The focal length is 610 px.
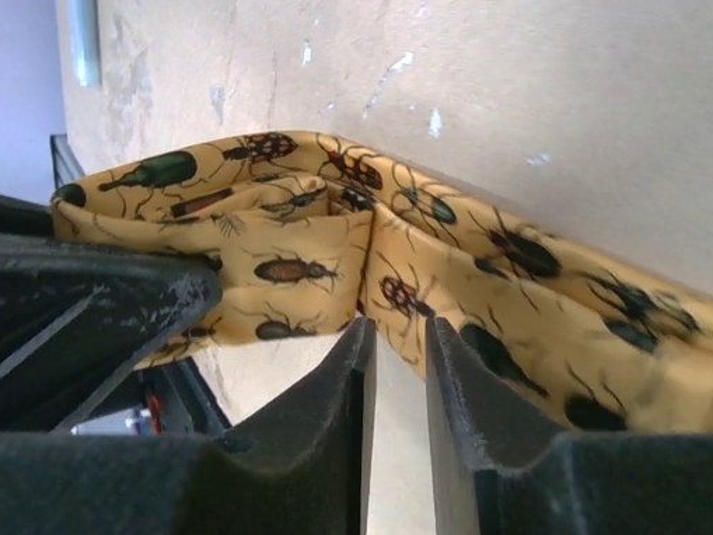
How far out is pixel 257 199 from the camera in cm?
18.2

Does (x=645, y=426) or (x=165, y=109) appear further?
(x=165, y=109)

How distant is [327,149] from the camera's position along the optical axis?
199 millimetres

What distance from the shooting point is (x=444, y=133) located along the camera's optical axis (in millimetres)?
164

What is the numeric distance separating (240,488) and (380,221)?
0.141m

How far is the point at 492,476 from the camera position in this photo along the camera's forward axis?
0.180ft

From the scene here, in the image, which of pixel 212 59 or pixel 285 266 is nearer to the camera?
pixel 285 266

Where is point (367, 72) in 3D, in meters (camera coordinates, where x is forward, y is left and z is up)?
(0.187, -0.004, 0.060)

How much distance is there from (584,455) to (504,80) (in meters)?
0.121

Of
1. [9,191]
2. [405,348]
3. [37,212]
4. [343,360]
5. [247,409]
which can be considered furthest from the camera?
[9,191]

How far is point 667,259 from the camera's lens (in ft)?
0.383

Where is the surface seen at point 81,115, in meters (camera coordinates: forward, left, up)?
(0.525, 0.228, 0.127)

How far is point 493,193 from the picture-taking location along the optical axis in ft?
0.502

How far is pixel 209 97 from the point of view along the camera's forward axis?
0.963 ft

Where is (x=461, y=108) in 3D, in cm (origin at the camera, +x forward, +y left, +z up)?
(15.7, -2.8, 4.1)

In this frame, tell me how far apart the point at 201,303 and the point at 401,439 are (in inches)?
3.44

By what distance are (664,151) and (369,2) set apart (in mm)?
104

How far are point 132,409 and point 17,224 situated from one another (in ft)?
1.031

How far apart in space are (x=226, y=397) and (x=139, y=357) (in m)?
0.202

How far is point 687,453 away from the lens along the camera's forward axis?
0.032 meters

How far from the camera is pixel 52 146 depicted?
0.625 meters

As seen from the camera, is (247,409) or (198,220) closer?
(198,220)

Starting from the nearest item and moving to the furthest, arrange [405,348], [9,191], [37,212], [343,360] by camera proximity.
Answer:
[343,360] → [37,212] → [405,348] → [9,191]
